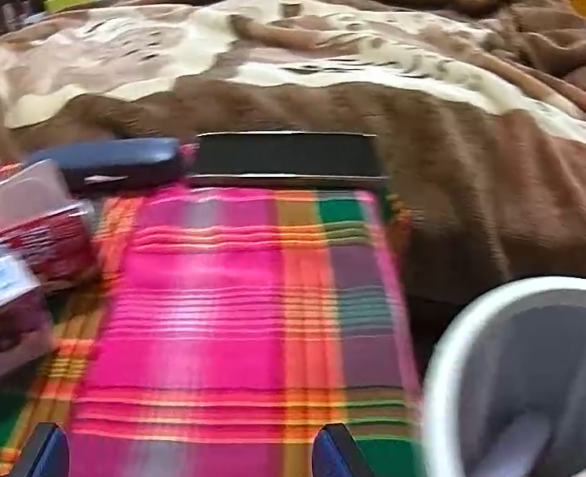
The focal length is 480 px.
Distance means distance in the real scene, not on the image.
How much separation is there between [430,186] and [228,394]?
1.432 ft

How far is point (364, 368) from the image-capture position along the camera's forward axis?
23.3cm

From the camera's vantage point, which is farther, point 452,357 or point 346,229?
point 346,229

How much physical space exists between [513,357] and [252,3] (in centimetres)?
131.8

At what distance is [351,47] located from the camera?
0.88m

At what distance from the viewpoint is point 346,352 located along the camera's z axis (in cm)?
24.1

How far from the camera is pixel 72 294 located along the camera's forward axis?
272mm

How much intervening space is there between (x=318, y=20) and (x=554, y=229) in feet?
2.56

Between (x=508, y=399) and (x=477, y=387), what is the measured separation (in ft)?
0.19

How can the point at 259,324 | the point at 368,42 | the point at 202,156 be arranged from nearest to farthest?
1. the point at 259,324
2. the point at 202,156
3. the point at 368,42

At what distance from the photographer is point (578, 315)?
28.3 centimetres

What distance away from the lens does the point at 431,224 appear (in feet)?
1.86

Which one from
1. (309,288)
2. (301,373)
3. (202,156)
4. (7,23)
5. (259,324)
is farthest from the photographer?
(7,23)

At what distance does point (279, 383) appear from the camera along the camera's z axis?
22.5 centimetres

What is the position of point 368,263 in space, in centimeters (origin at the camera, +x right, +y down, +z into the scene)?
(4.6, 1.4, 29.8)

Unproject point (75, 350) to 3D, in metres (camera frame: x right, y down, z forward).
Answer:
(-0.116, 0.059, 0.237)

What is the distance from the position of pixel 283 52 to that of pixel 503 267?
23.88 inches

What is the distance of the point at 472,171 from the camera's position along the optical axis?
58.3 cm

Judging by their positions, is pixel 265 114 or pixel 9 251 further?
pixel 265 114

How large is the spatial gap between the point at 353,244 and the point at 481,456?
172 millimetres

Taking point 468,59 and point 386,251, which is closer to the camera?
point 386,251

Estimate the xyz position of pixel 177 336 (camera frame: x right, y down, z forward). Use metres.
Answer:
(-0.061, 0.052, 0.247)

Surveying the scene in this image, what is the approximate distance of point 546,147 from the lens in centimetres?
59.3
